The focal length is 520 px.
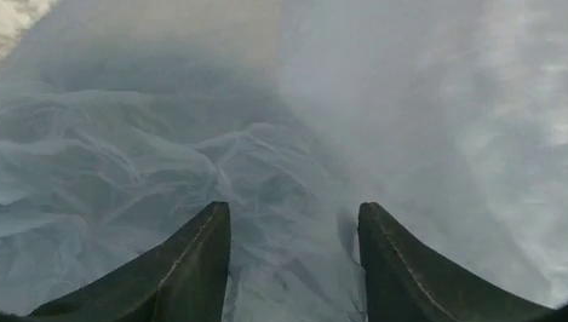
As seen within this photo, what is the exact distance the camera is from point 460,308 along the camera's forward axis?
72mm

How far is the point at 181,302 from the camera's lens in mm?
85

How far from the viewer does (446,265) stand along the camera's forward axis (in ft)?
0.312

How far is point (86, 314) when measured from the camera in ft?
0.235

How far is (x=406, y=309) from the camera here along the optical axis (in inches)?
3.22

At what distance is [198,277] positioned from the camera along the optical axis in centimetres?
9.9

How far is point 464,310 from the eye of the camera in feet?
0.232

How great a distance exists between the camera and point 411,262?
0.319 ft

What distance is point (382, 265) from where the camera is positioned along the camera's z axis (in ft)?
0.339
